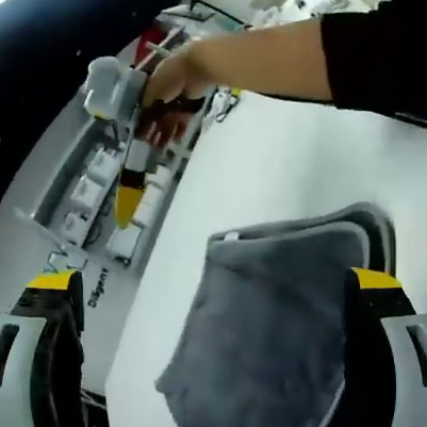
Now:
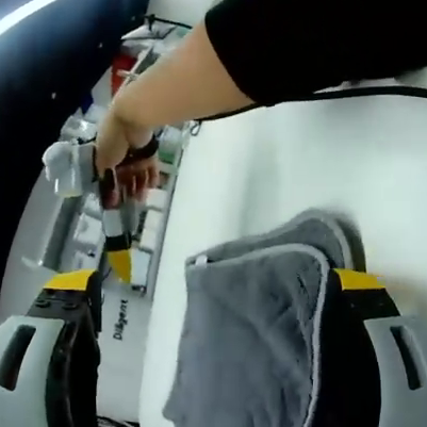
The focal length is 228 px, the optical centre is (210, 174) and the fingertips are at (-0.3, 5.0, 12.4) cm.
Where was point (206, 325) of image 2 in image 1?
[229, 299]
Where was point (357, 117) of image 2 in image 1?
[403, 140]
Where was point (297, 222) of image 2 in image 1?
[344, 211]
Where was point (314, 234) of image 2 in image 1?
[360, 224]
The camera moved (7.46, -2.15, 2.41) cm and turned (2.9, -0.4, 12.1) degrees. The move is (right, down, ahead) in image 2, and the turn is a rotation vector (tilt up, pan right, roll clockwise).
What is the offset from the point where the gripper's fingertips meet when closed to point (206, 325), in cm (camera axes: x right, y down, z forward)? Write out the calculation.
Match in image 1: (229, 299)
Lens distortion: too large to triangulate
Estimated depth ≈ 27.0 cm
Right of the camera ≈ -0.6 cm
Down from the camera ≈ 21.3 cm
From the fingertips = (right, down, depth) - fingertips = (-0.6, 21.3, 27.0) - (-0.3, 5.0, 12.4) = (-0.3, 16.3, 14.6) cm
Is that point where the fingertips would close? no
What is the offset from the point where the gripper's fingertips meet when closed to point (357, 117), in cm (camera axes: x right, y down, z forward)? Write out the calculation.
Match in image 1: (403, 140)
Lens distortion: too large to triangulate
Estimated depth ≈ 14.6 cm
Right of the camera ≈ 11.4 cm
Down from the camera ≈ -4.4 cm
From the fingertips = (right, down, depth) - fingertips = (11.4, -4.4, 14.6) - (-0.3, 5.0, 12.4) = (11.7, -9.4, 2.2) cm
Is that point where the fingertips would close? no
